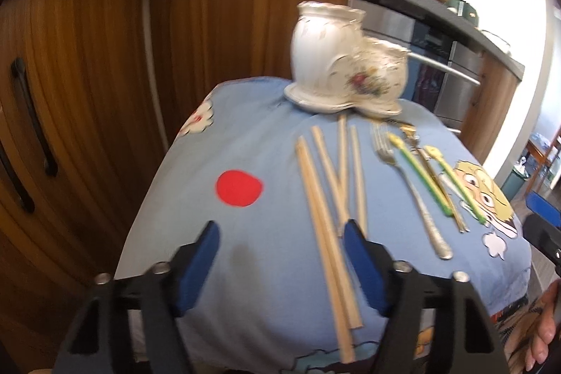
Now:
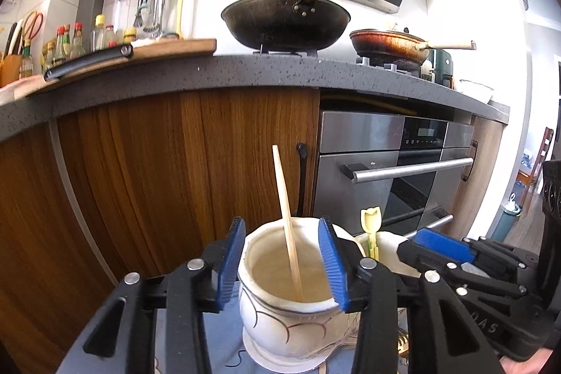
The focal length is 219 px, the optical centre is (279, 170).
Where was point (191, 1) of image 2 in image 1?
out of view
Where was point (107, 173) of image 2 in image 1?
[187, 20]
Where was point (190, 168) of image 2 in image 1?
[255, 18]
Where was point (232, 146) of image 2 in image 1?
[287, 7]
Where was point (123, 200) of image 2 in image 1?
[195, 40]
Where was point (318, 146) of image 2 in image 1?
hidden
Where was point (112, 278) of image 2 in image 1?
[160, 120]
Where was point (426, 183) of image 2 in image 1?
[435, 85]
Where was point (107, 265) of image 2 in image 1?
[159, 106]
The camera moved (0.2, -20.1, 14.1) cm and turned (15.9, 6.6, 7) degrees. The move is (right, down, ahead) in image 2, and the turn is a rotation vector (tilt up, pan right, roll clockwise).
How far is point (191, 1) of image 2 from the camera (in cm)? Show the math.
Match in image 1: out of view, so can't triangulate
Estimated depth: about 61.0 cm
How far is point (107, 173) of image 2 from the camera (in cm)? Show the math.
Match in image 1: (187, 20)
Lens distortion: too large to triangulate
Estimated depth: about 27.9 cm
